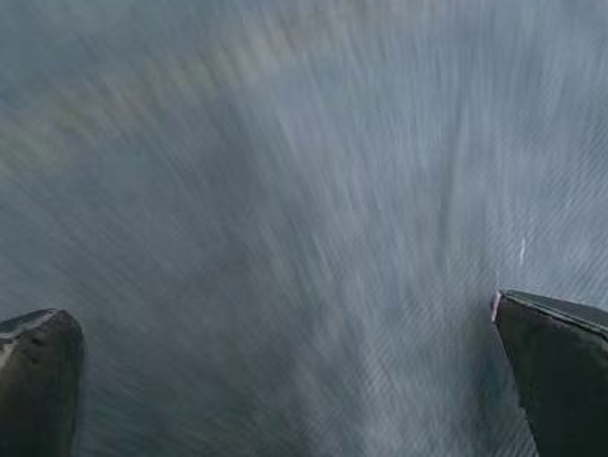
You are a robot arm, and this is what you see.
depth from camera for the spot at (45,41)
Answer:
12.4 centimetres
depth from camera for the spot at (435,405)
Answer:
9.9 centimetres
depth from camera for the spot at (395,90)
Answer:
12.4 centimetres
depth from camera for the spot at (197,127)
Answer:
11.6 centimetres
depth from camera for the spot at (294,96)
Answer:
12.1 centimetres
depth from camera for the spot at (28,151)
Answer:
11.3 centimetres
